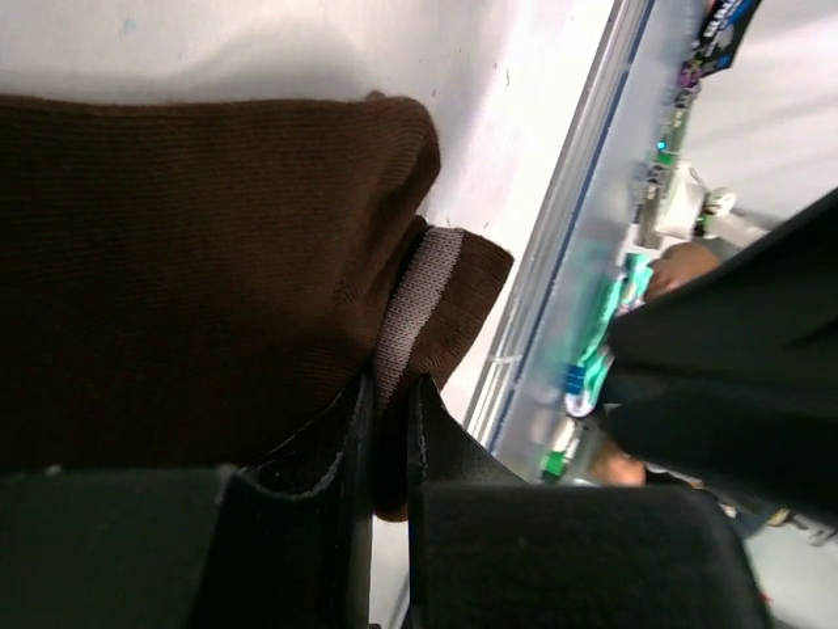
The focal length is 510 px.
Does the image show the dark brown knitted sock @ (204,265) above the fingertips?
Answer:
yes
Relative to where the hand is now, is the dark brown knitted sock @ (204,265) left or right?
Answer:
left
